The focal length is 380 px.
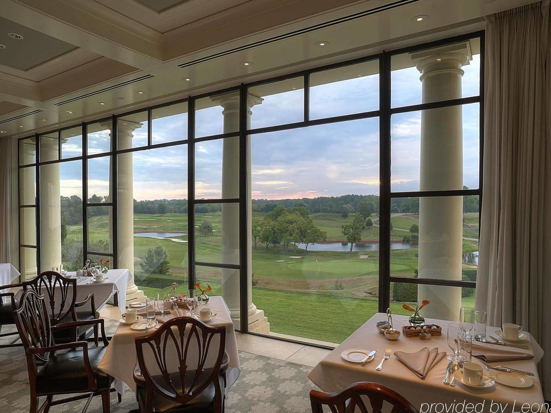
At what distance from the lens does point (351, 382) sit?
201cm

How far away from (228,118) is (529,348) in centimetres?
411

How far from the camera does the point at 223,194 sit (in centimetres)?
519

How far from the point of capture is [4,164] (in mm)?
8030

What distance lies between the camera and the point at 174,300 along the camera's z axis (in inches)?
130

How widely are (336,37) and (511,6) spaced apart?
1408mm

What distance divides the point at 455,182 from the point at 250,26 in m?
2.44

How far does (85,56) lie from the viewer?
15.3 ft

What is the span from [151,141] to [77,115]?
1.64m

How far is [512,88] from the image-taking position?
122 inches

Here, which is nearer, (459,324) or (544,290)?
(459,324)

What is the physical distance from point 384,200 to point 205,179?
258cm

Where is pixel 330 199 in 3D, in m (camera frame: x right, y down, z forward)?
(0.65, -0.09, 4.49)

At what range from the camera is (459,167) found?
11.9ft

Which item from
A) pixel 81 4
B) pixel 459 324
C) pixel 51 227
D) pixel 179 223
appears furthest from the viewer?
pixel 51 227

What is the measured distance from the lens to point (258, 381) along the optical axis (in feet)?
11.4

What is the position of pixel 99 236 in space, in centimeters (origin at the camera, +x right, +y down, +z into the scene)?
(-319, 54, 677)

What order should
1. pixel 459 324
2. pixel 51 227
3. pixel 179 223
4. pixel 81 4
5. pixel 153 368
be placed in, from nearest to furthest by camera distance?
pixel 459 324
pixel 153 368
pixel 81 4
pixel 179 223
pixel 51 227

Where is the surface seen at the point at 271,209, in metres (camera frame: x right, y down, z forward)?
(-0.05, 0.04, 4.98)

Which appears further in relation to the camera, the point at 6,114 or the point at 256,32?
the point at 6,114

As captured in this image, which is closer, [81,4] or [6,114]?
[81,4]

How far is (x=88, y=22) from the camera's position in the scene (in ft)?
11.3

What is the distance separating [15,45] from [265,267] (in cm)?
400
